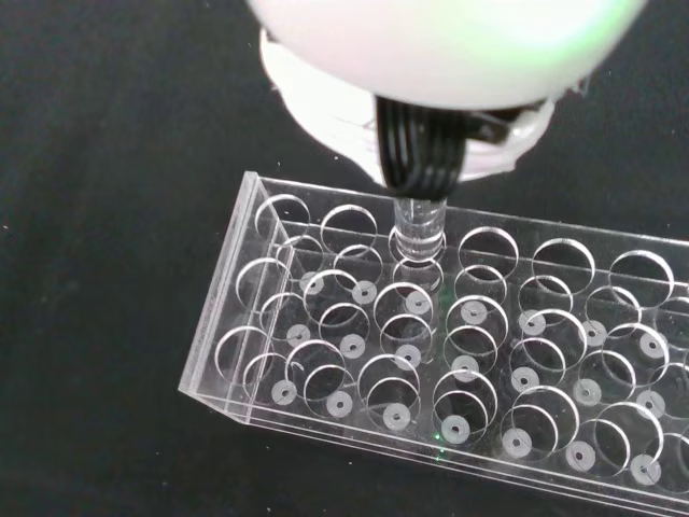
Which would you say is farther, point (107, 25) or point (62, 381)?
point (107, 25)

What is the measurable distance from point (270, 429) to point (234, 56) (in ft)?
0.630

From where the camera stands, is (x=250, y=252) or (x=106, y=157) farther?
(x=106, y=157)

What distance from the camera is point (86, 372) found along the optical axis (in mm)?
290

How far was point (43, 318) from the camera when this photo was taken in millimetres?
301

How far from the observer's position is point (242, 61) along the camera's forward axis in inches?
13.48

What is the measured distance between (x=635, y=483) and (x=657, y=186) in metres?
0.128

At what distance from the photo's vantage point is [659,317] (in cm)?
26.8

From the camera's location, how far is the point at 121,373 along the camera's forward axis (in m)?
0.288

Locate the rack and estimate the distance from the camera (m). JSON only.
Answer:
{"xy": [356, 357], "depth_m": 0.275}

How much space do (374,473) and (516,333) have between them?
0.081 metres

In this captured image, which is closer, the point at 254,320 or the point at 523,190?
the point at 254,320

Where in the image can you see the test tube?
(419, 232)

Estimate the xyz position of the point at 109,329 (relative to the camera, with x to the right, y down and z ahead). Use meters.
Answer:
(-0.107, 0.031, 0.296)

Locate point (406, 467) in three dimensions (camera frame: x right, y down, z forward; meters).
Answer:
(0.023, 0.083, 0.262)

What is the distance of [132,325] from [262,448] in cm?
8.1

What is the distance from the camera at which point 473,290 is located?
0.279m

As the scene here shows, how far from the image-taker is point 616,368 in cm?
26.4

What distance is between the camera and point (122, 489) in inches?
10.63
